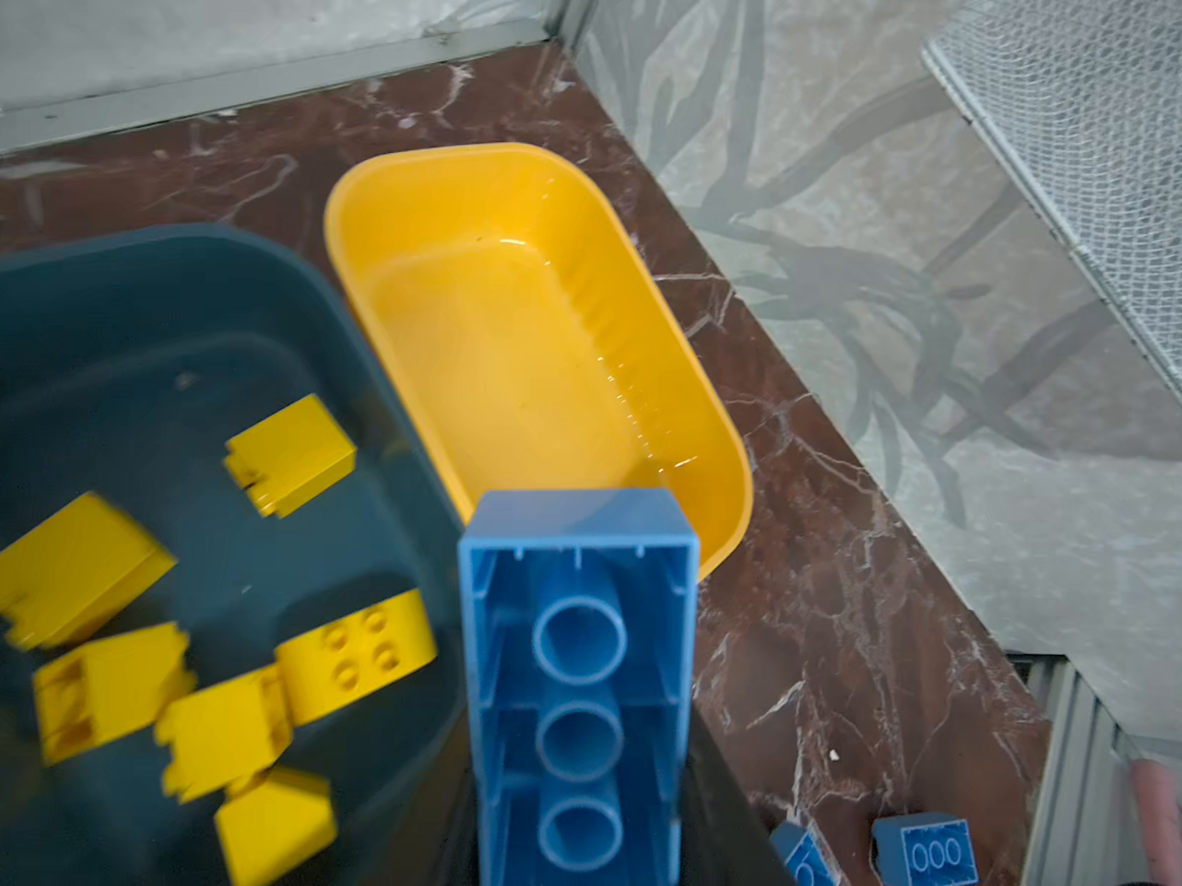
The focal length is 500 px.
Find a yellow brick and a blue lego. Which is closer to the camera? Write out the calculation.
Yellow brick: at (108, 687), depth ~ 17.4 cm
Blue lego: at (581, 561), depth ~ 7.4 cm
Compare the depths: 7.4 < 17.4
Closer to the camera: blue lego
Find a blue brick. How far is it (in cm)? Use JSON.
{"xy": [793, 841], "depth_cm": 27.6}
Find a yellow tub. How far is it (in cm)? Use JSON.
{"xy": [536, 355], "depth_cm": 32.0}
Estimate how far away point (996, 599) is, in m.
0.480
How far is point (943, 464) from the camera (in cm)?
45.1
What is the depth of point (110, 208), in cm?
24.8
